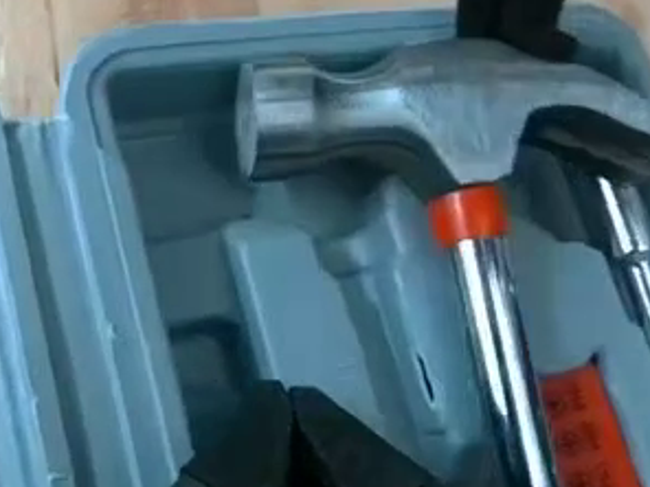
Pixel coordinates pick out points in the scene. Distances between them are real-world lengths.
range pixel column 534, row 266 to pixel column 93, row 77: 8.3 centimetres
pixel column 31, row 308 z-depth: 9.3 centimetres
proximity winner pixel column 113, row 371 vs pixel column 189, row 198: Pixel column 113, row 371
